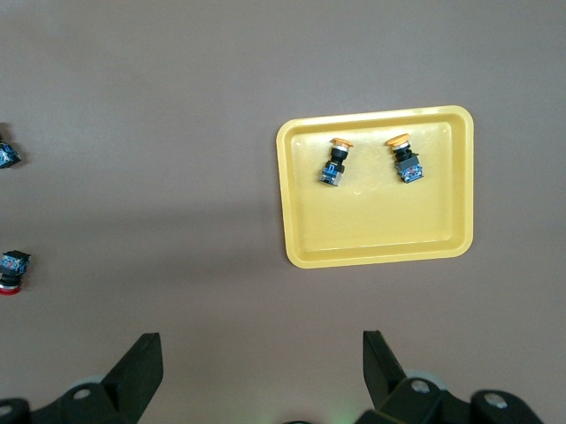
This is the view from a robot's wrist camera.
Width of the yellow tray please. Roughly 33.0 cm.
Please tell me the depth of the yellow tray as seen from the camera. Roughly 62.5 cm.
